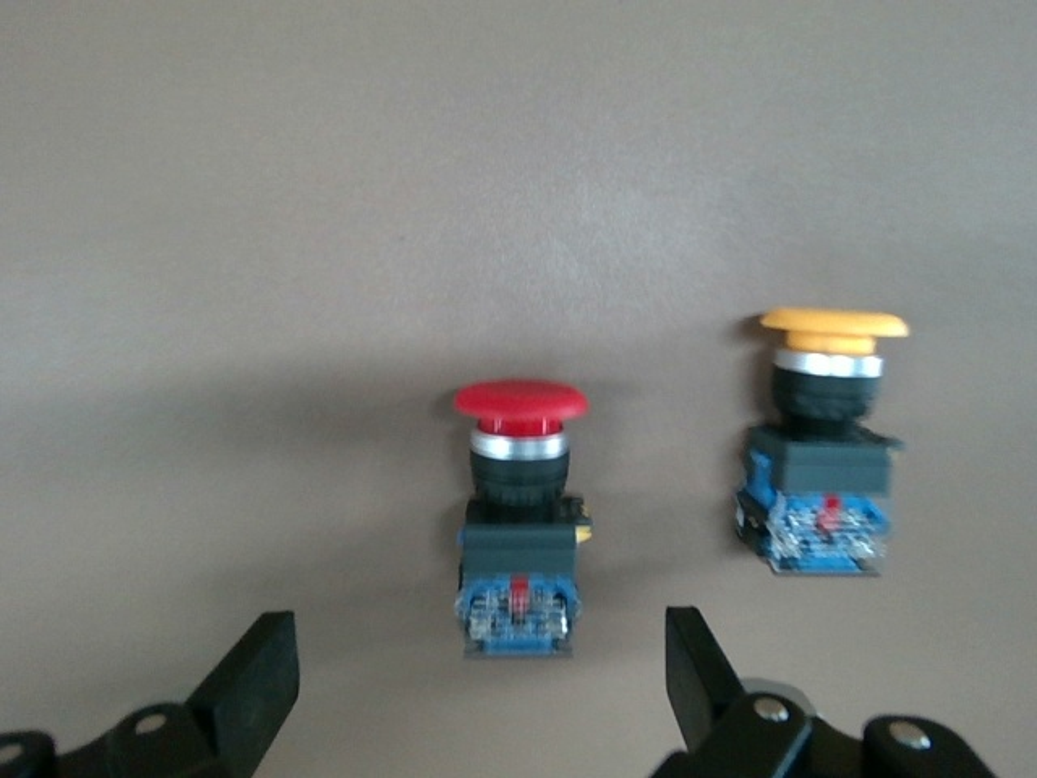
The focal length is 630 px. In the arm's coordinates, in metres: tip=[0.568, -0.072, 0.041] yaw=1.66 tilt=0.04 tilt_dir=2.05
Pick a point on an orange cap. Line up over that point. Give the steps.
Orange cap: at (833, 324)
Spot straight below the gripper: (482, 594)
Error right in the image: about 0.100 m
Error up in the image: about 0.075 m
Image right, in the arm's axes = (cos(yaw), sin(yaw)) = (cos(1.66), sin(1.66)) = (-0.089, 0.996)
Image up, in the arm's axes = (-sin(yaw), cos(yaw)) = (-0.996, -0.089)
Move = error right * image right + error up * image up = 0.100 * (-0.089, 0.996) + 0.075 * (-0.996, -0.089) = (-0.084, 0.093) m
New position = tip + move = (0.568, -0.072) + (-0.084, 0.093) = (0.484, 0.021) m
Distance to move = sqrt((-0.084)^2 + 0.093^2) = 0.125 m
Already lined up (within 0.02 m)? 0.125 >= 0.02, so no
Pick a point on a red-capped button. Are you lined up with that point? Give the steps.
Red-capped button: at (519, 504)
Spot straight below the gripper: (482, 594)
Error right in the image: about 0.011 m
Error up in the image: about 0.025 m
Image right, in the arm's axes = (cos(yaw), sin(yaw)) = (cos(1.66), sin(1.66)) = (-0.089, 0.996)
Image up, in the arm's axes = (-sin(yaw), cos(yaw)) = (-0.996, -0.089)
Move = error right * image right + error up * image up = 0.011 * (-0.089, 0.996) + 0.025 * (-0.996, -0.089) = (-0.026, 0.009) m
New position = tip + move = (0.568, -0.072) + (-0.026, 0.009) = (0.542, -0.063) m
Distance to move = sqrt((-0.026)^2 + 0.009^2) = 0.028 m
Lined up (within 0.02 m)? 0.028 >= 0.02, so no
